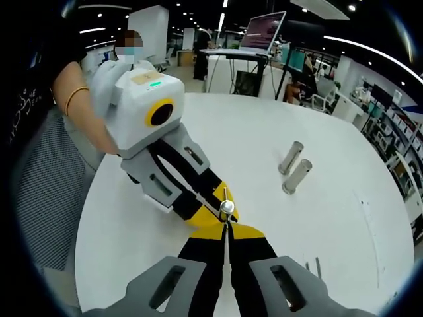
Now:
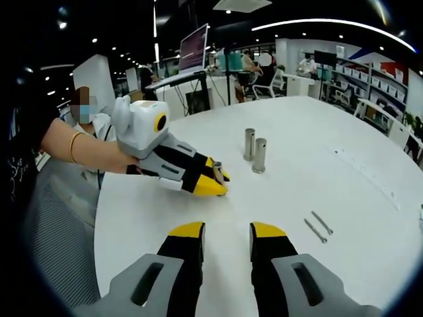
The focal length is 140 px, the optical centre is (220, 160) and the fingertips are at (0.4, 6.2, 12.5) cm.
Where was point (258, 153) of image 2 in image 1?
[297, 173]
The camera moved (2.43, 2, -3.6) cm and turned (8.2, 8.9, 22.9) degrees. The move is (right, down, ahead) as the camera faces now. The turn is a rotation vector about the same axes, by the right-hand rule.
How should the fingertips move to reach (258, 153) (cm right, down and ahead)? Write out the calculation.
Same point in image 1: (297, 173)
Lens distortion: too large to triangulate
Estimated depth ≈ 23.3 cm
Right of the camera ≈ 6.4 cm
Down from the camera ≈ -1.3 cm
From the fingertips = (right, down, depth) - fingertips = (6.4, -1.3, 23.3) - (0.4, 6.2, 12.5) = (6.0, -7.5, 10.8) cm
Is that point where the fingertips would close? no
